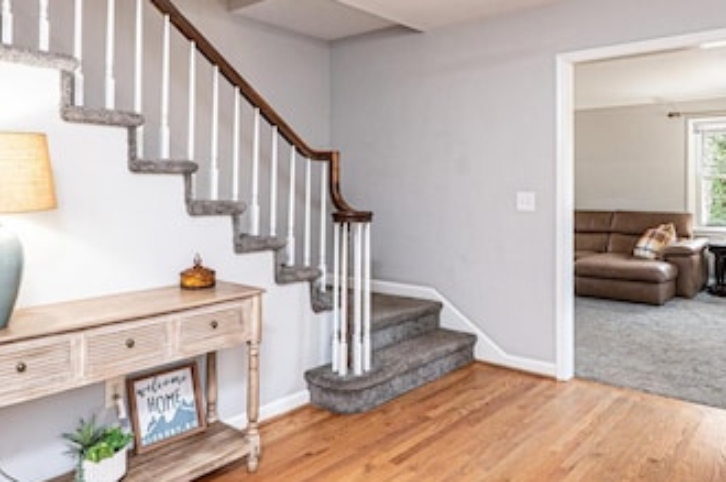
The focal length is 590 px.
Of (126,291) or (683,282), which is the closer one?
(126,291)

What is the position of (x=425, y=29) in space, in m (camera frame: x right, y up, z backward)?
(0.46, 1.54, -4.12)

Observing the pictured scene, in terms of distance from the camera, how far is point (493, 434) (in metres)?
2.98

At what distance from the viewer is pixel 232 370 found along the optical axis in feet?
9.90

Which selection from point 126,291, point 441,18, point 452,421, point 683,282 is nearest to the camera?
point 126,291

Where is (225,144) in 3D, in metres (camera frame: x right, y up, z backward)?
(-0.95, 0.70, -4.14)

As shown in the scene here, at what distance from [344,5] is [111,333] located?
2.60 metres

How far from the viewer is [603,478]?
252cm

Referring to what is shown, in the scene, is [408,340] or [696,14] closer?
[696,14]

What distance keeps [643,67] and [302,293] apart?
397cm

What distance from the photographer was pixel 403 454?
2.80 metres

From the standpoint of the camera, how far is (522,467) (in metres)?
2.64

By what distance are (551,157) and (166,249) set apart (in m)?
2.32

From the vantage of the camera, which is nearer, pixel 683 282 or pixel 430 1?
pixel 430 1

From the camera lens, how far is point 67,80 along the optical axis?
233 cm

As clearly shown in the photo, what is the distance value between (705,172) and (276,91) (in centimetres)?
537

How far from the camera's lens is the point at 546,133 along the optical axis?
11.9ft

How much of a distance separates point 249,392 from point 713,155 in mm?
6510

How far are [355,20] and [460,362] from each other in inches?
98.9

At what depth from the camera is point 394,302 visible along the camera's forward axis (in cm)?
426

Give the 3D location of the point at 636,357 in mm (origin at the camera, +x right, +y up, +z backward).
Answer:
(1948, -806, -4142)

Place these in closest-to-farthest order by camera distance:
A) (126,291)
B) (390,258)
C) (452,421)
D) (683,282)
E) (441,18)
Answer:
(126,291) → (452,421) → (441,18) → (390,258) → (683,282)

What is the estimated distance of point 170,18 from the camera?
106 inches
